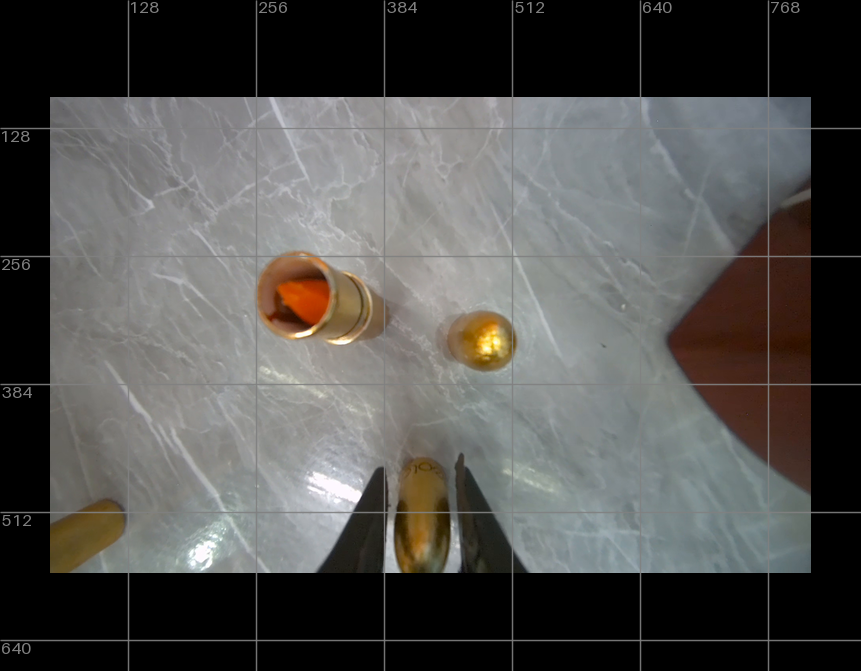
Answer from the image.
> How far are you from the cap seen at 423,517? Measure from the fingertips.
0.7 in
